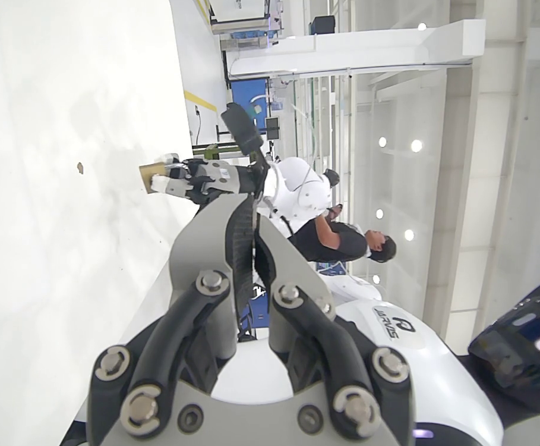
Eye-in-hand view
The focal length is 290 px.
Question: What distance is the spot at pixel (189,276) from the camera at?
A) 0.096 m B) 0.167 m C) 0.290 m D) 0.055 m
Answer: A)

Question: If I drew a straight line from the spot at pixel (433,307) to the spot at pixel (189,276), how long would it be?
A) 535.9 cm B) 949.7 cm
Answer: A)

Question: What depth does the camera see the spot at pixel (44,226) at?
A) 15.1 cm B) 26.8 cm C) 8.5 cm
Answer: B)

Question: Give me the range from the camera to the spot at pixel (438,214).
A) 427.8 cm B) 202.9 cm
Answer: A)

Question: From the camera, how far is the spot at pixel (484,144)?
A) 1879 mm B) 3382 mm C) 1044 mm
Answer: B)

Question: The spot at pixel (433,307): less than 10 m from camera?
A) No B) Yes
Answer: B)

